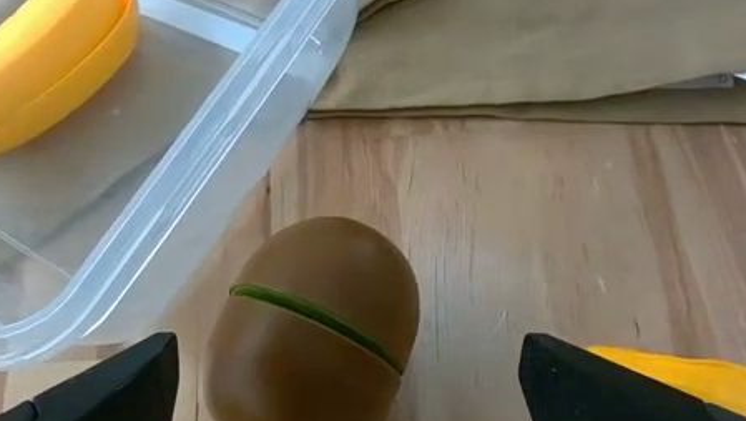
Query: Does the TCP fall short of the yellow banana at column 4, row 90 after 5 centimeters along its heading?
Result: yes
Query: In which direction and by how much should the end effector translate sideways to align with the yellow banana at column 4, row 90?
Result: 11 centimeters to the left, more or less.
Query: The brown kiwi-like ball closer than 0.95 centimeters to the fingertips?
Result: no
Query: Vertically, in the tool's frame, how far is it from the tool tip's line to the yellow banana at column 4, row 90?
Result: Go 5 centimeters up.
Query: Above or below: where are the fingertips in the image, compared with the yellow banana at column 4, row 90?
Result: The fingertips appear below the yellow banana at column 4, row 90 in the image.
